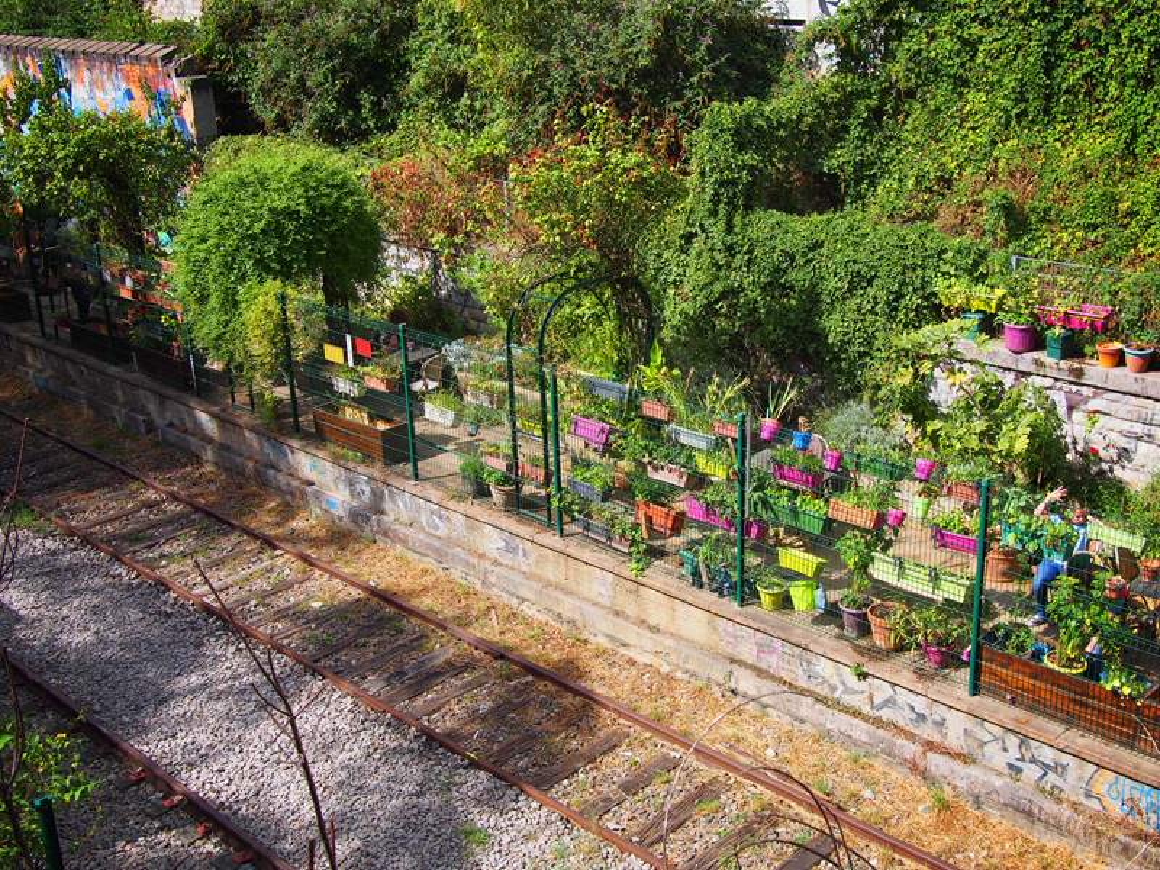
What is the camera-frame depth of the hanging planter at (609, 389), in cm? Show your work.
Opposite edges: (585, 383), (628, 394)
Real size across the line of sight: about 40.2 cm
Size in the image = sqrt((628 - 585)^2 + (394 - 383)^2) = 44 px
Focal length: about 1090 px
Distance from the camera = focal length * real size / size in the image = 1090 * 40.2 / 44 = 995.9 cm
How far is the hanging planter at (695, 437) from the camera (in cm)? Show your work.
Opposite edges: (668, 431), (715, 444)
Real size across the line of sight: about 40.5 cm
Size in the image = sqrt((715 - 668)^2 + (444 - 431)^2) = 49 px
Distance from the camera = focal length * real size / size in the image = 1090 * 40.5 / 49 = 900.9 cm
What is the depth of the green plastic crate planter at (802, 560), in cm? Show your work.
Opposite edges: (777, 549), (824, 568)
Real size across the line of sight: about 39.5 cm
Size in the image = sqrt((824 - 777)^2 + (568 - 549)^2) = 51 px
Distance from the camera = focal length * real size / size in the image = 1090 * 39.5 / 51 = 844.2 cm
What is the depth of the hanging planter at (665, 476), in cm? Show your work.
Opposite edges: (645, 467), (688, 480)
Real size across the line of sight: about 38.4 cm
Size in the image = sqrt((688 - 645)^2 + (480 - 467)^2) = 45 px
Distance from the camera = focal length * real size / size in the image = 1090 * 38.4 / 45 = 930.1 cm
